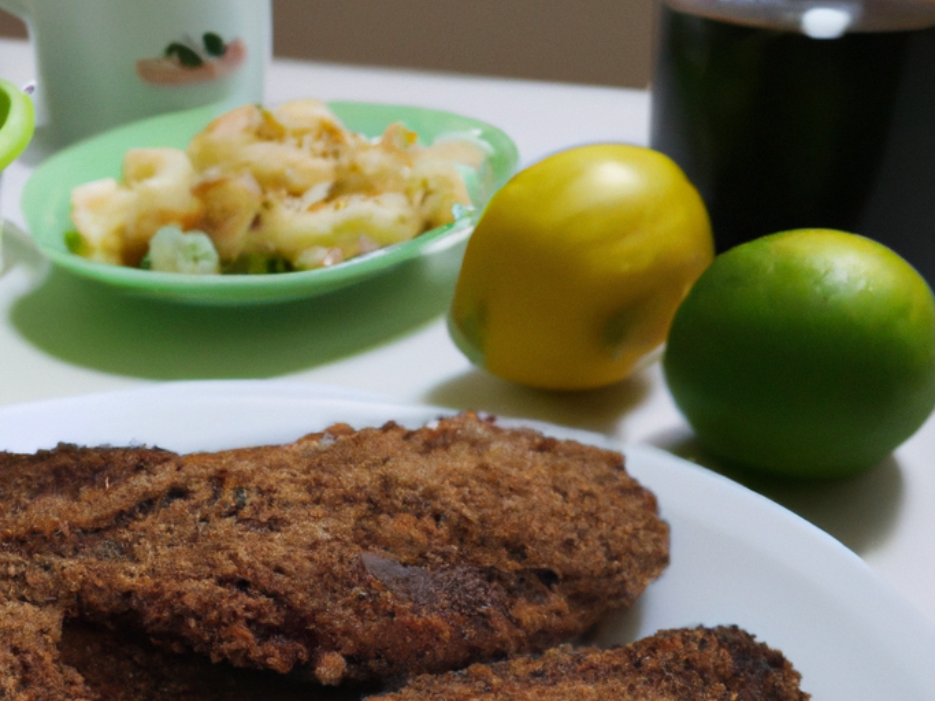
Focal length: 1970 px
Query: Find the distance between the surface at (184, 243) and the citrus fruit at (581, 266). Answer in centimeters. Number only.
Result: 9.9
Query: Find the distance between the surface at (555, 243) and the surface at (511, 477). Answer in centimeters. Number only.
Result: 8.5
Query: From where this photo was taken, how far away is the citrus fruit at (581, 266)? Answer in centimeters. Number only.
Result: 41.0
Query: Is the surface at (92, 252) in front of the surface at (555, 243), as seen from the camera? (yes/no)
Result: no
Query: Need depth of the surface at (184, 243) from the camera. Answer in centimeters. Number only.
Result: 46.0
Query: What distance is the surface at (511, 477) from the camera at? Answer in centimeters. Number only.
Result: 34.7
